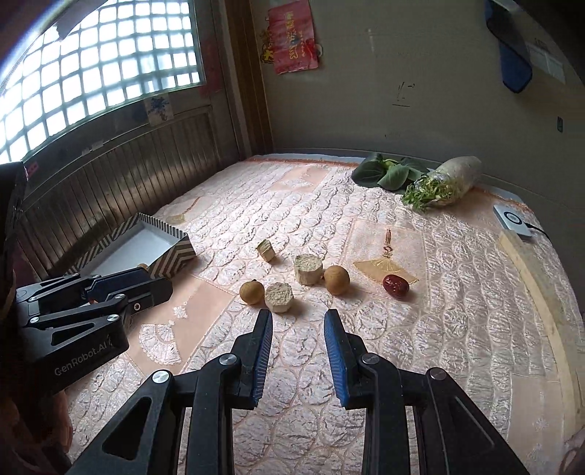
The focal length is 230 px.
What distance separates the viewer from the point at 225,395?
60mm

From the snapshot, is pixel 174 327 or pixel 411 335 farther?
pixel 174 327

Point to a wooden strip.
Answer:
(541, 292)

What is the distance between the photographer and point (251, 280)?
0.25 metres

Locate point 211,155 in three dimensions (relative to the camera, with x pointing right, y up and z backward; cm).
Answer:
(-25.5, 32.3, -61.6)

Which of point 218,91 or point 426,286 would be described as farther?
point 218,91

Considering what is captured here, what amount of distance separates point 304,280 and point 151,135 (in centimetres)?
53.4

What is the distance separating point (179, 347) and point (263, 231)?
0.647ft

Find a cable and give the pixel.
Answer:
(536, 228)

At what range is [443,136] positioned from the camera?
0.47 metres

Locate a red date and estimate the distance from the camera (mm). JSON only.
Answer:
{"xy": [395, 286], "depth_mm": 200}

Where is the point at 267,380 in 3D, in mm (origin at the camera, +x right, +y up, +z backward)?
(-21, -98, -162)

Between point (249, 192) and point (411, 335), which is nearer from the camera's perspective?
point (411, 335)

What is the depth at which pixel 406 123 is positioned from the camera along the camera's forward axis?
514 mm

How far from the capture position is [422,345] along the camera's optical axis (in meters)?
0.16

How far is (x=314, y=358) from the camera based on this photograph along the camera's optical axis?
0.17 meters

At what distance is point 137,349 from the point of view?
18.7 centimetres

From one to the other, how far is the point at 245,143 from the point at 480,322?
0.79 meters

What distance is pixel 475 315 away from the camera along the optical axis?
16.9 cm

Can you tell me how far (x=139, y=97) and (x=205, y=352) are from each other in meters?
0.59
